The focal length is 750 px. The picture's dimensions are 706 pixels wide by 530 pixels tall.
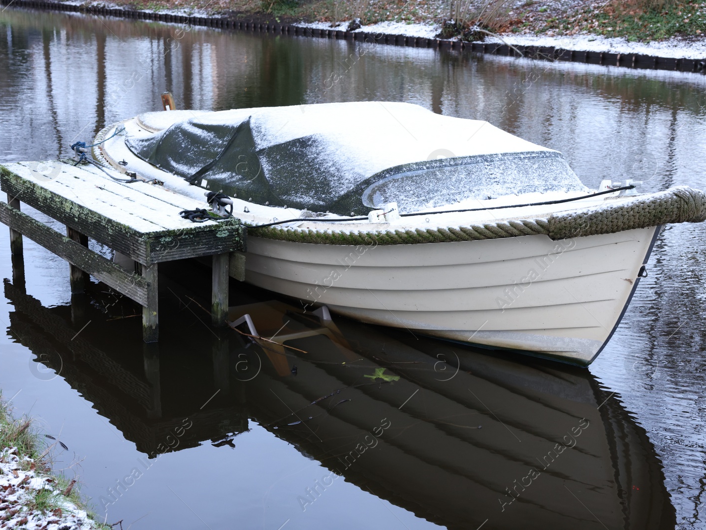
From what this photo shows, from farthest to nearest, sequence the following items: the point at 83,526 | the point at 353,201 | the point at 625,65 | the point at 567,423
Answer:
the point at 625,65 > the point at 353,201 > the point at 567,423 > the point at 83,526

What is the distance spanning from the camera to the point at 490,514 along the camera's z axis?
173 inches

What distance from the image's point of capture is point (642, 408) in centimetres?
547

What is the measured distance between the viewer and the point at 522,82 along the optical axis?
21988 mm

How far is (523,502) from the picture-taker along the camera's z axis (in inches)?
177

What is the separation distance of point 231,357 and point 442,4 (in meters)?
33.2

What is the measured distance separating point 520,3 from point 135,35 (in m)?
17.5

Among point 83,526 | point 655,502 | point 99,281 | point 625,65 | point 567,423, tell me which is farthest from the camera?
point 625,65

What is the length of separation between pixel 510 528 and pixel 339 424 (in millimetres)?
1459

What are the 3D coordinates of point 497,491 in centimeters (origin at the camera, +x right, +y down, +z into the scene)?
(89, 138, 461)

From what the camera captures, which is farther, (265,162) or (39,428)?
(265,162)

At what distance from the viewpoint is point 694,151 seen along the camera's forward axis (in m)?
13.4

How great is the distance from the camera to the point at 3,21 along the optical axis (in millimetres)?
36438

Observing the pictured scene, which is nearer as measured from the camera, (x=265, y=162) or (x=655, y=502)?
(x=655, y=502)

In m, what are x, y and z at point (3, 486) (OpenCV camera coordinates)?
(-1.80, 1.14, 3.85)

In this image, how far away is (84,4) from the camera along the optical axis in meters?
47.3

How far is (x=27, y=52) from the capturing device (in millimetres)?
25747

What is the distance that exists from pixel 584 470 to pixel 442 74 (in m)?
19.9

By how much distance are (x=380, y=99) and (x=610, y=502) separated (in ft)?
49.8

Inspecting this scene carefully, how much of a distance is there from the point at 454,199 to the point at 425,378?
1.50 m

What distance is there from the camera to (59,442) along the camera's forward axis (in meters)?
4.84

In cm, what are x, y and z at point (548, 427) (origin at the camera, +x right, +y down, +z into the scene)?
(138, 114, 531)
